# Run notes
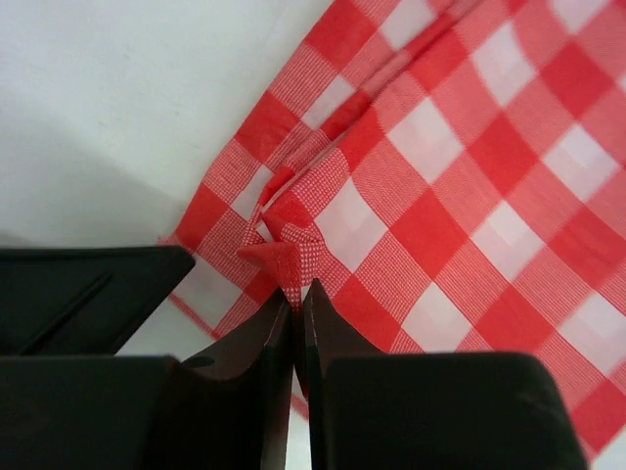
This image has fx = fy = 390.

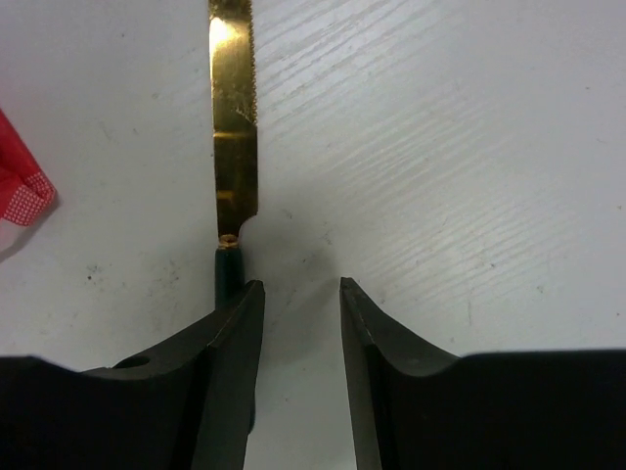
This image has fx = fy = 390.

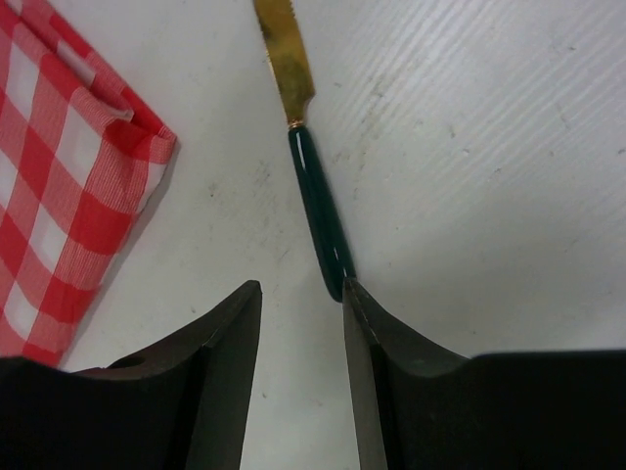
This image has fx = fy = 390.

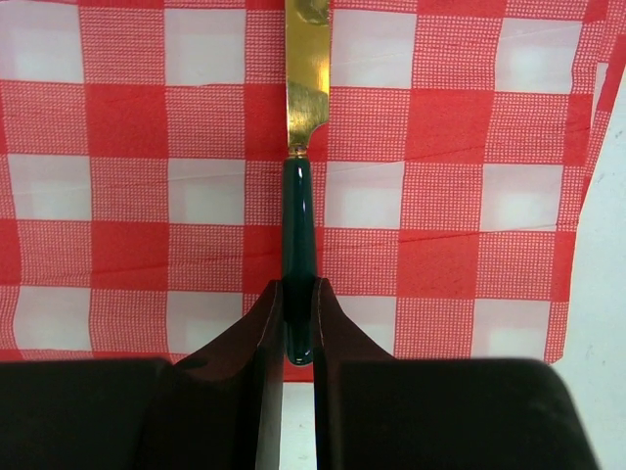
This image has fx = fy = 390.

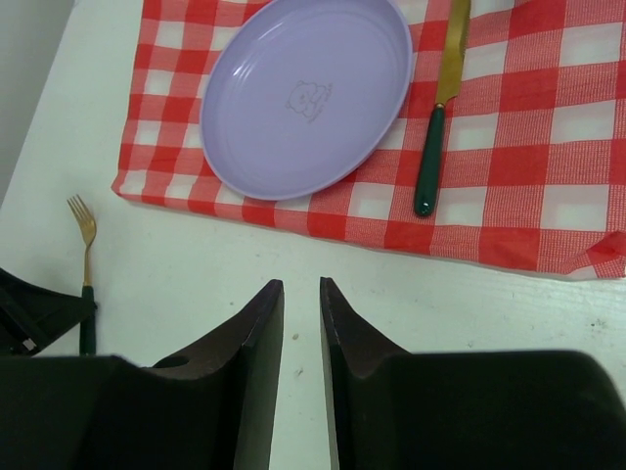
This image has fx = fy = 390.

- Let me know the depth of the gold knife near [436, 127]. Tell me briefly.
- 272 mm or so.
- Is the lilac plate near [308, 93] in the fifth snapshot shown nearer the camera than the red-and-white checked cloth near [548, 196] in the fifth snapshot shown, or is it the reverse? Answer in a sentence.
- Pretty sure it's the red-and-white checked cloth.
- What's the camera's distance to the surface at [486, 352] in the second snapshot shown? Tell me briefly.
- Looks like 171 mm.
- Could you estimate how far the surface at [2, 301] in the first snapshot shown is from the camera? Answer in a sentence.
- The camera is 145 mm from the surface at [2, 301] in the first snapshot shown.
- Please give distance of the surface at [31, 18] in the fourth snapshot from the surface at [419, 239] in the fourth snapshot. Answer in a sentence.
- The distance is about 169 mm.
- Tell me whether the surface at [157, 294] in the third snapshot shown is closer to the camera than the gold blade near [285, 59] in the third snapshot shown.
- no
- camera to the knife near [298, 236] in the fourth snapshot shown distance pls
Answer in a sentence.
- It's 139 mm away.
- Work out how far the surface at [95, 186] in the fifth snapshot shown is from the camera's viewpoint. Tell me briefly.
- Maybe 465 mm.
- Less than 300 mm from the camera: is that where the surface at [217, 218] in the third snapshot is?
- yes
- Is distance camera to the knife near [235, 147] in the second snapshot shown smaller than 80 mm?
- no
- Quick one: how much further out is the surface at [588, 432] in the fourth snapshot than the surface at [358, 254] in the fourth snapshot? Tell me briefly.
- About 42 mm further away.
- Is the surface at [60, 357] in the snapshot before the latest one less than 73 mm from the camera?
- no
